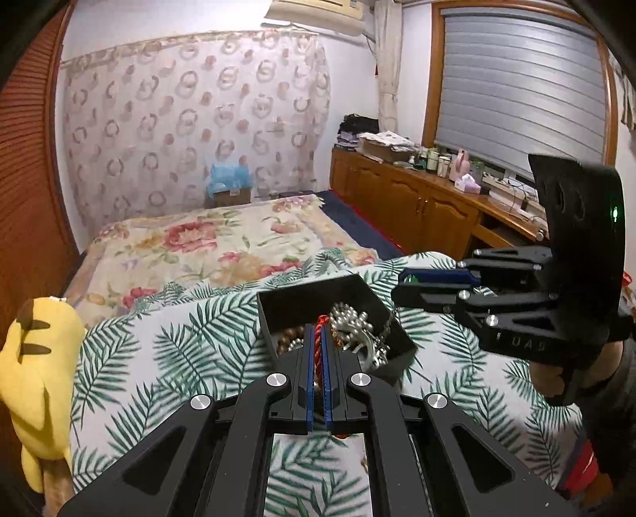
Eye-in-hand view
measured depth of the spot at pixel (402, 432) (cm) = 5
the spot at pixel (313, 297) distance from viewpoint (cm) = 29
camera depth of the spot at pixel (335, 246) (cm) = 103
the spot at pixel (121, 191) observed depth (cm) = 141
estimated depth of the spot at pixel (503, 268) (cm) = 14
